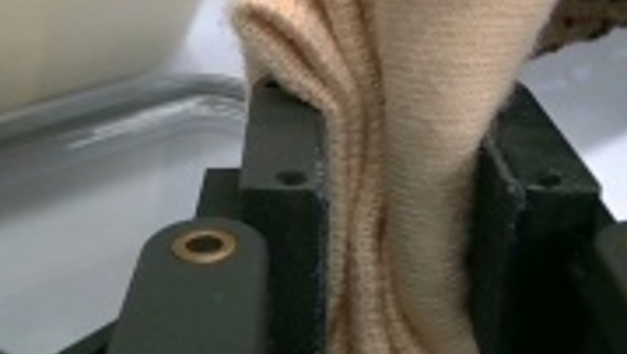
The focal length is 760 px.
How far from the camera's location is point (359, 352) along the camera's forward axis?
97 millimetres

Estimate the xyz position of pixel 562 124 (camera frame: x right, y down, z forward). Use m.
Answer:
(0.086, -0.018, 0.263)

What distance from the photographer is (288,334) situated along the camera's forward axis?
82mm

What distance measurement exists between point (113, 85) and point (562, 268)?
5.91 inches

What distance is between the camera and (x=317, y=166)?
8.1cm

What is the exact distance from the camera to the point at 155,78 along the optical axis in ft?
0.690

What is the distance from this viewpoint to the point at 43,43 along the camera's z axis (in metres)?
0.171

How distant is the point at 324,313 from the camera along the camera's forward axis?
0.086 metres

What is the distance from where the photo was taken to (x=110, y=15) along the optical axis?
177mm

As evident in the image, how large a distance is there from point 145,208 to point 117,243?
0.012 m

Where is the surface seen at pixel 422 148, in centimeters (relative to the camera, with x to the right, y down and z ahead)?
(1.3, -0.3, 9.1)

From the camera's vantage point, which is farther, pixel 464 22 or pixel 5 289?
pixel 5 289

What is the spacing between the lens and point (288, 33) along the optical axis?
0.094 metres

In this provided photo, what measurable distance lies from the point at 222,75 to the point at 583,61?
0.147 meters

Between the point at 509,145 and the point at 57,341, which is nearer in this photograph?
the point at 509,145

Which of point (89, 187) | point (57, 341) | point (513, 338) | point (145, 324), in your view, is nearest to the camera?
point (145, 324)

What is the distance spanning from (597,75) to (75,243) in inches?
8.04

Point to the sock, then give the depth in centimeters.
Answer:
(408, 173), 9.3 centimeters
